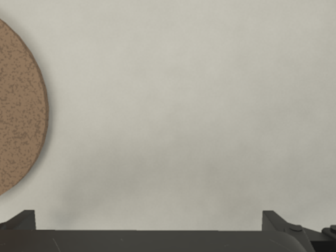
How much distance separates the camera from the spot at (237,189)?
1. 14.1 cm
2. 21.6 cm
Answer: 1.
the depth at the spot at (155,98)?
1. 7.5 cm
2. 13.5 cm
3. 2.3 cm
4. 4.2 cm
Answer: 2.
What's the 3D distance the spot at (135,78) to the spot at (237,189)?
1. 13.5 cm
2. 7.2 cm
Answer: 2.
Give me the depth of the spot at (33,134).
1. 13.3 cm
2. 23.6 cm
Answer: 1.
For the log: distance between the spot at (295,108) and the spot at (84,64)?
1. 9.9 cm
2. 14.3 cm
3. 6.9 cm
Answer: 1.
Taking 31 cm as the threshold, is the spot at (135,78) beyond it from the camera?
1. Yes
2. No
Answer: 2.
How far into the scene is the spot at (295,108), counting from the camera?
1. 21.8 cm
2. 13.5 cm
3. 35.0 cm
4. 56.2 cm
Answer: 2.
